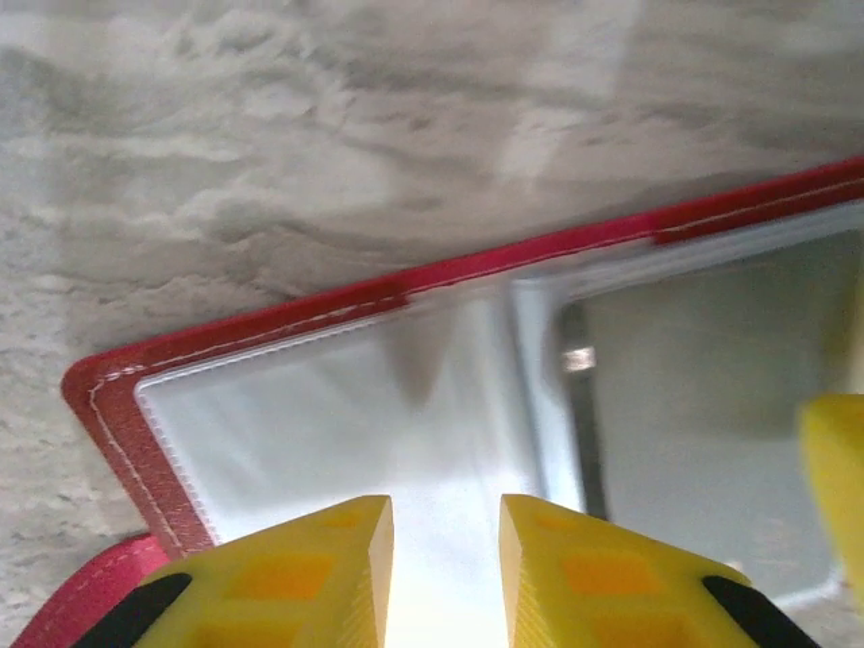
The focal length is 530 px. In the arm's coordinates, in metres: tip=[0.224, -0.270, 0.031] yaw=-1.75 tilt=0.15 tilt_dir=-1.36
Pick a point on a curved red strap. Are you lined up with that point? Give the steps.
Curved red strap: at (115, 573)
Going straight down, the gripper lands at: (436, 473)
Gap right in the image: about -0.065 m
Gap up in the image: about -0.019 m
Image right, in the arm's axes = (cos(yaw), sin(yaw)) = (cos(-1.75), sin(-1.75)) = (-0.178, -0.984)
Image up, in the arm's axes = (-sin(yaw), cos(yaw)) = (0.984, -0.178)
Move = gap right * image right + gap up * image up = -0.065 * (-0.178, -0.984) + (-0.019) * (0.984, -0.178) = (-0.007, 0.067) m
New position = tip + move = (0.224, -0.270) + (-0.007, 0.067) = (0.217, -0.203) m
Distance to move = sqrt((-0.007)^2 + 0.067^2) = 0.067 m
Lined up (within 0.02 m)? 0.067 >= 0.02, so no
